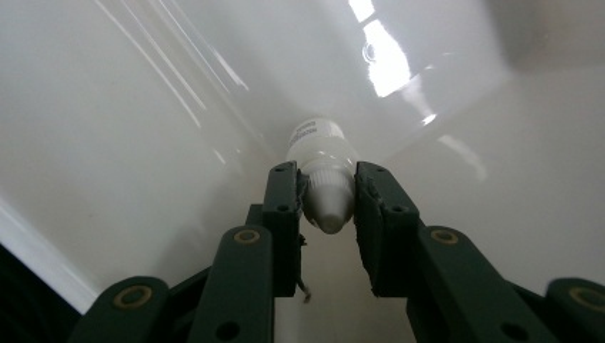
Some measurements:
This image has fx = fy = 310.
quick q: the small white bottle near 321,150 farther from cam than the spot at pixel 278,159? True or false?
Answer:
False.
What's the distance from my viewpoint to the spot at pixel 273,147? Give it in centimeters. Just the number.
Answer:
17.3
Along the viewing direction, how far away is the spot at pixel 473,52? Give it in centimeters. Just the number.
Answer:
15.8
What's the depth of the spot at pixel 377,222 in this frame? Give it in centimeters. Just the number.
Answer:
8.0
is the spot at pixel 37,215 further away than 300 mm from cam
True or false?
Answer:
False.
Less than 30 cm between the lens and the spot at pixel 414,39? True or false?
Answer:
True.
